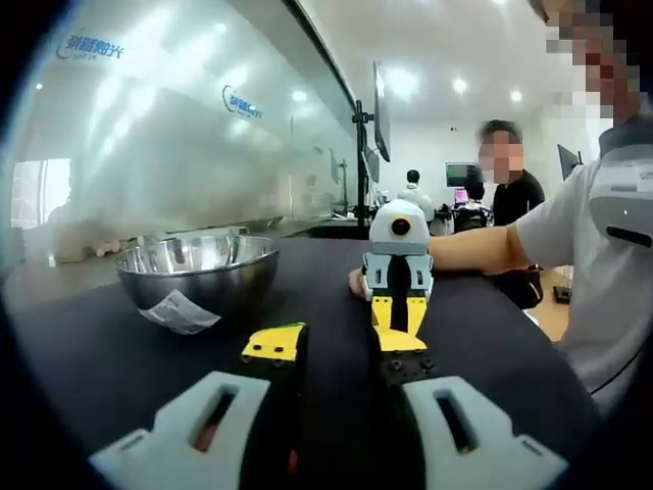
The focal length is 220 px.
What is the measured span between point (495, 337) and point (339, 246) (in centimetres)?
58.6

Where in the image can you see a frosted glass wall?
(184,133)

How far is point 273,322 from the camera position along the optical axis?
0.767 ft

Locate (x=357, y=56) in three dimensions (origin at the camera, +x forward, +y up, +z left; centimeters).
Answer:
(168.9, 188.7, -26.1)

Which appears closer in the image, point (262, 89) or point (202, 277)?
point (202, 277)

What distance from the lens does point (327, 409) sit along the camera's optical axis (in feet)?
0.36

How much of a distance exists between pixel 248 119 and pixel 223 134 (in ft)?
0.55

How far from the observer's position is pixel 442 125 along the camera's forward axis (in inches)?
130.74

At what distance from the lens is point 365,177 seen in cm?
113.4

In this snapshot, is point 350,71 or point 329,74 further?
point 350,71

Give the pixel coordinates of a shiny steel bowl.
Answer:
[199,267]

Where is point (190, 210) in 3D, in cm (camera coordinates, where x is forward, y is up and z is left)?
(53.7, 7.3, 42.3)

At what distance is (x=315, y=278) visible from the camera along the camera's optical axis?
0.40 metres

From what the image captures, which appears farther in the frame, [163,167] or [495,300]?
[163,167]

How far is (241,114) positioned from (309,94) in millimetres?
833

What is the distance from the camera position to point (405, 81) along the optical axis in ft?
7.26

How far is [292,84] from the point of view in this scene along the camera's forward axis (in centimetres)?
103.4

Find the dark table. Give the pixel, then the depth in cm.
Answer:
(337, 271), 44.4 cm

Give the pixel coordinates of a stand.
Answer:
(361,163)

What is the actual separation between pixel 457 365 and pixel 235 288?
20.2 cm

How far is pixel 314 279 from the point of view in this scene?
0.39m
